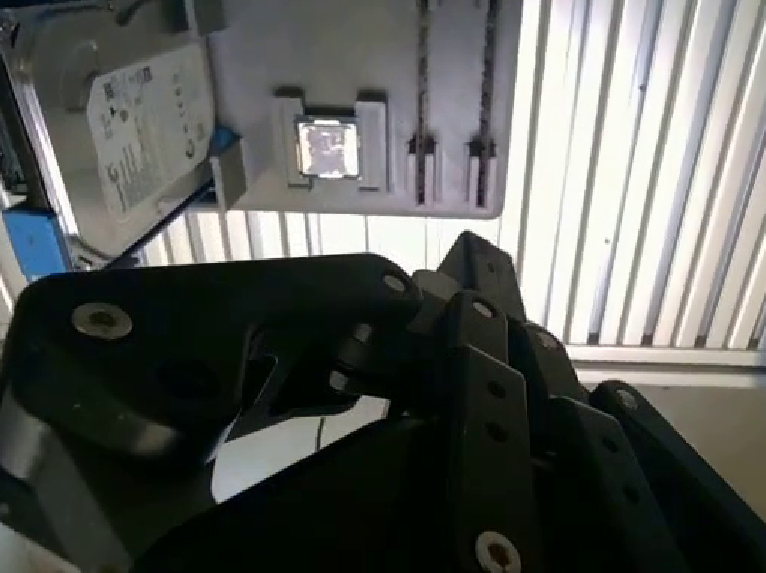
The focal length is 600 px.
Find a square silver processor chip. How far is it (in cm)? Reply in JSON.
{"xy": [326, 144], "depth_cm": 34.0}
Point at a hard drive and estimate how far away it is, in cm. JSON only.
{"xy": [95, 95], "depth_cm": 23.0}
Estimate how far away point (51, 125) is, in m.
0.208
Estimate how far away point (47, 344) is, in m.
0.066
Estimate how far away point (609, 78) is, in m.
0.339
